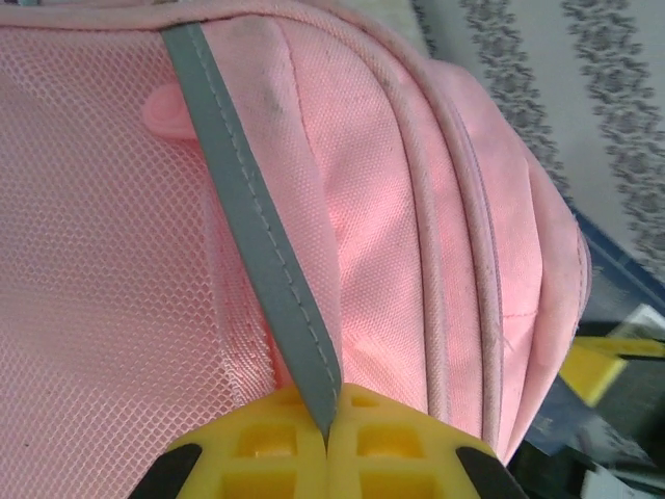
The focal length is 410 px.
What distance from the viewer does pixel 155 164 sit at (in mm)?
83

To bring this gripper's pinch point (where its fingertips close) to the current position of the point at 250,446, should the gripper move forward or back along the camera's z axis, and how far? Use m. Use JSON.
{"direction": "back", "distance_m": 0.025}

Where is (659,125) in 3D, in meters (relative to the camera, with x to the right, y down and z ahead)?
(0.445, -0.170, 0.539)

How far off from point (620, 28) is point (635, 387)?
521mm

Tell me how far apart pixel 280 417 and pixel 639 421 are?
26.6cm

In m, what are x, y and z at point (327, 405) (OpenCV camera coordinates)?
(0.000, 0.027, 0.072)

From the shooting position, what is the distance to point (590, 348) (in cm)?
24.1

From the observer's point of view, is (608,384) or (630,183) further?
(630,183)

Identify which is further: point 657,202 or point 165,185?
point 657,202

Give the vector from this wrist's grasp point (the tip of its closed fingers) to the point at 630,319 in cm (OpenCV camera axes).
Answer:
(19.2, 0.8, 16.2)

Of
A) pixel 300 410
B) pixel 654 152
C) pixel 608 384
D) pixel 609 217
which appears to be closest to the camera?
pixel 300 410

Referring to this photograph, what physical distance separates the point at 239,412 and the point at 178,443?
0.013 metres

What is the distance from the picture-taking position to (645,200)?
58.0 centimetres

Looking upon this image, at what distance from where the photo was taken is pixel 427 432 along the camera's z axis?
69 mm

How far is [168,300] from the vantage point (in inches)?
3.43

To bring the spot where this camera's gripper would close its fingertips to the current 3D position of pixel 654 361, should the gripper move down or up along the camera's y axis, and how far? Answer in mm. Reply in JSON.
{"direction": "down", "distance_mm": 27}

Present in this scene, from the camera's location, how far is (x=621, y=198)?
0.601m

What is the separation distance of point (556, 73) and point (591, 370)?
0.531 metres

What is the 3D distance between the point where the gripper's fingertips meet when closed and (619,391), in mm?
225

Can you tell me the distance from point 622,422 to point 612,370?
0.037 meters

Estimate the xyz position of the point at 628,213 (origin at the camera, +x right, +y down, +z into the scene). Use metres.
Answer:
(0.451, -0.059, 0.602)

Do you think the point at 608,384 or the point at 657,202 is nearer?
the point at 608,384

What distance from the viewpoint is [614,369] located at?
231mm

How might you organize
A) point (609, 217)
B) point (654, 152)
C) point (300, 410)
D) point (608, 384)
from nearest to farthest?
point (300, 410) → point (608, 384) → point (654, 152) → point (609, 217)

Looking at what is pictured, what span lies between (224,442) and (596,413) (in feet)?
0.839

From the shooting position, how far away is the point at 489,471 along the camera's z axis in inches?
2.28

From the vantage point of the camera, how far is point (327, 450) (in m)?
0.063
